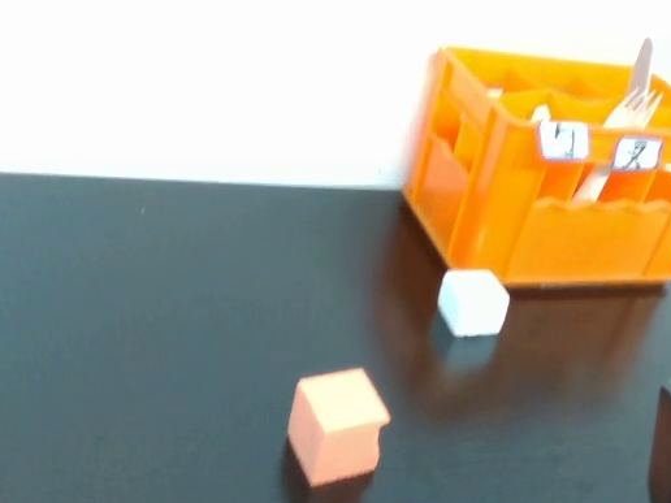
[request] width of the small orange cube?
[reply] 5.6 centimeters
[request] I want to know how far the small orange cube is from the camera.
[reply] 39.2 centimeters
